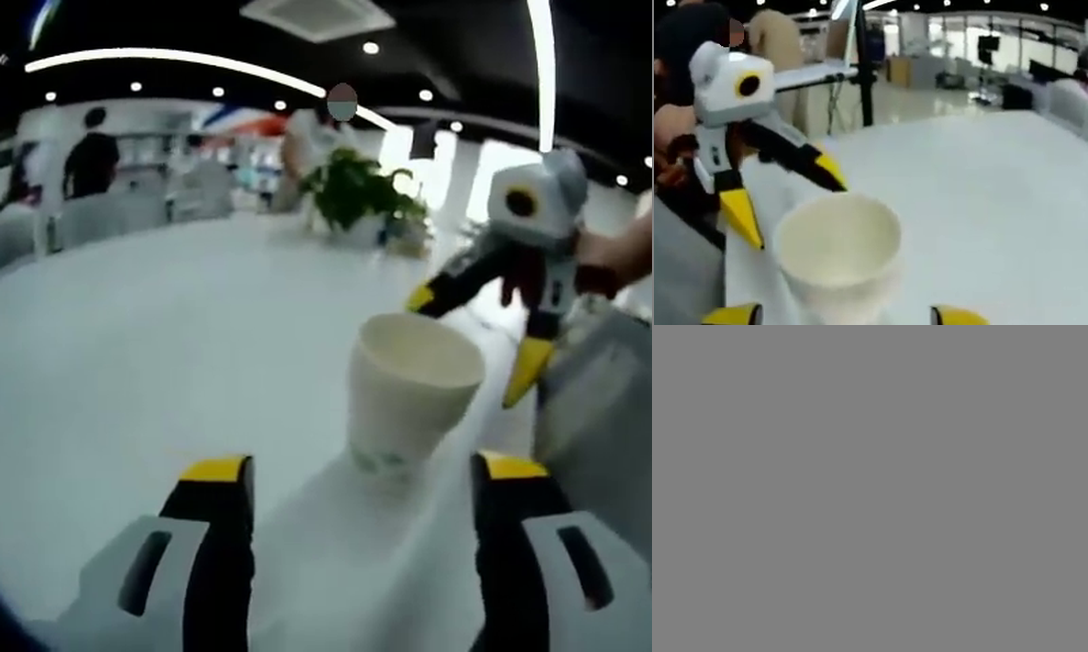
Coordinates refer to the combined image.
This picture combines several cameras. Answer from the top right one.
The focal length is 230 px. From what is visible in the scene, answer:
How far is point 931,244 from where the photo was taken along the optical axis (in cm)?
25.2

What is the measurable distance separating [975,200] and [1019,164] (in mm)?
209

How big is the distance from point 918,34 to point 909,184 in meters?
5.436

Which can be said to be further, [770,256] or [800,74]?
[800,74]

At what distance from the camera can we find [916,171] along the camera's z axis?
400mm

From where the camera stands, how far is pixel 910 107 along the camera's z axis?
152.09 inches

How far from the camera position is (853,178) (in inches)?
15.09

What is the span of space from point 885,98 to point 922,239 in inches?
171.97

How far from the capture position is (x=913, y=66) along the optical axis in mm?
4758

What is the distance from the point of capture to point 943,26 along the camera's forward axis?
451.5 cm

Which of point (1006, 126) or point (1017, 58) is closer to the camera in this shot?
point (1006, 126)

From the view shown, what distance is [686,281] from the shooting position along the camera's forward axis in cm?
15.6

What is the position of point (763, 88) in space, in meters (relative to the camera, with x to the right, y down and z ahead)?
(-0.103, -0.078, 0.207)

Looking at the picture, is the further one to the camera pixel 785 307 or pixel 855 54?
pixel 855 54

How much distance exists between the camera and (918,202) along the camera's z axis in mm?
324

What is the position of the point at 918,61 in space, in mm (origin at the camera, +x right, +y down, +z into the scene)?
(1061, -2254, 4720)

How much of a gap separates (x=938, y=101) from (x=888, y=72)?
153.9cm
